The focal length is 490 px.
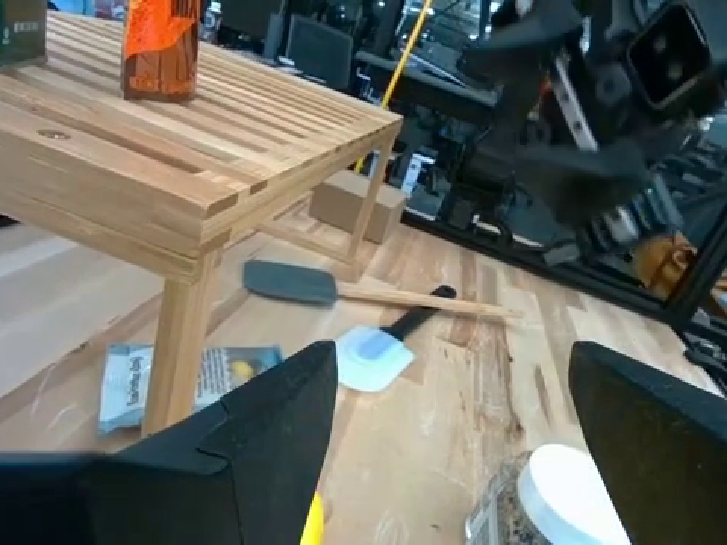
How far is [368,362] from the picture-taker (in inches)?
15.20

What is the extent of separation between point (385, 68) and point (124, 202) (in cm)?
104.3

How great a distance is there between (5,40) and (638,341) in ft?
2.182

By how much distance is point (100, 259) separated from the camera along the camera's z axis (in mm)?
410

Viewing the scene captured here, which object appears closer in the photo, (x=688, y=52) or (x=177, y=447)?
(x=177, y=447)

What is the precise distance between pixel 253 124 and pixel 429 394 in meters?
0.238

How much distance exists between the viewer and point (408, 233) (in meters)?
0.696

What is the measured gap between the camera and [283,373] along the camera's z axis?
0.087 m

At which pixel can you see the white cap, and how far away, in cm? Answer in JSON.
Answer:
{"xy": [574, 492], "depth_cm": 17.5}

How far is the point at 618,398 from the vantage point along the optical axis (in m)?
0.081

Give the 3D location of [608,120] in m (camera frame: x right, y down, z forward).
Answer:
(0.143, -0.089, 0.278)

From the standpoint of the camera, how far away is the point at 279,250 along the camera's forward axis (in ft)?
1.720

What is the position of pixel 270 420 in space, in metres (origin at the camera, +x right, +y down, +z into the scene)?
(-0.013, 0.021, 0.070)

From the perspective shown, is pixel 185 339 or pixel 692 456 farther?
pixel 185 339

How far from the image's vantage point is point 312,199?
628 mm

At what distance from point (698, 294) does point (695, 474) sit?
2.511ft

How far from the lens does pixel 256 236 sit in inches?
20.98

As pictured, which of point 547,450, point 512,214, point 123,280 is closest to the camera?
point 547,450
